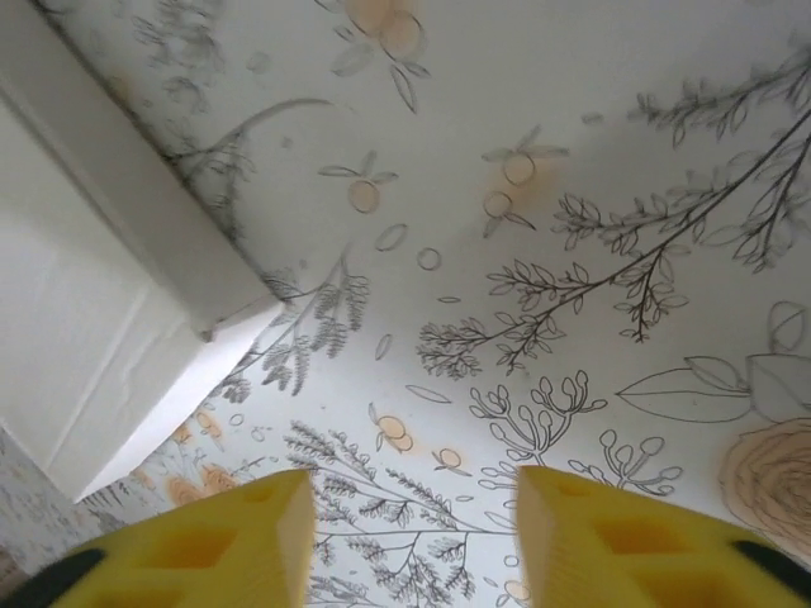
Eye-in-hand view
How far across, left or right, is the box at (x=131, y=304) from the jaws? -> Left 3.2 in
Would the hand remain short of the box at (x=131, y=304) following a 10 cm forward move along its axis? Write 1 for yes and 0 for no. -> 0
